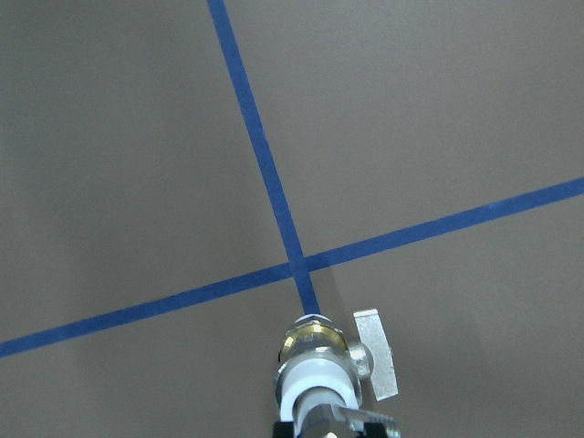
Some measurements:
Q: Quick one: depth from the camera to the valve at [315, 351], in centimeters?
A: Its depth is about 20.4 cm.
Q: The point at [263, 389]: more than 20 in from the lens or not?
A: nope
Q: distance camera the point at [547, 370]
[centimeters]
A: I'd estimate 26.4 cm.
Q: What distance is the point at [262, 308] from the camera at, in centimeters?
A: Depth: 27.4 cm.
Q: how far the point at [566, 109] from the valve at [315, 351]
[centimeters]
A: About 21.1 cm apart.
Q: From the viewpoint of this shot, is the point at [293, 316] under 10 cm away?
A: nope
